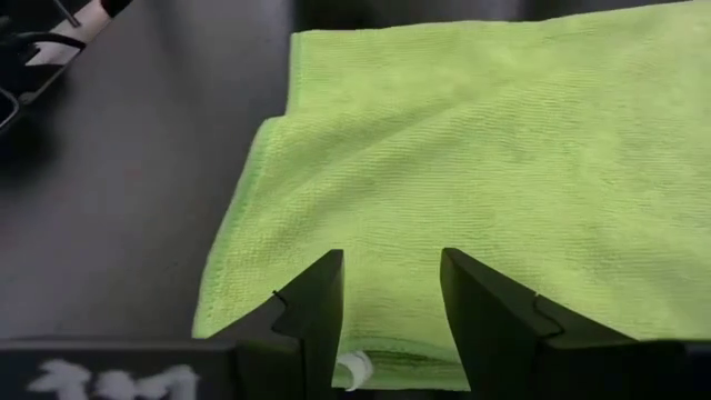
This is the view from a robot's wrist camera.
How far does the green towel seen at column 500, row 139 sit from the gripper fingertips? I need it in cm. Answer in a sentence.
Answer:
Right now, the green towel seen at column 500, row 139 is 8.9 centimetres from the gripper tips.
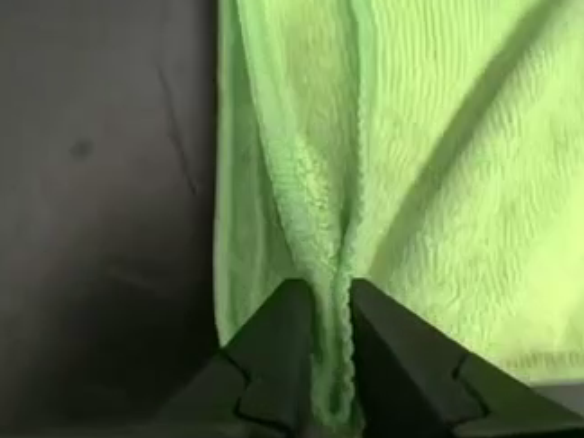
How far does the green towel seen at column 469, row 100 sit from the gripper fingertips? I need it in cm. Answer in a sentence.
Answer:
Right now, the green towel seen at column 469, row 100 is 10.0 centimetres from the gripper tips.
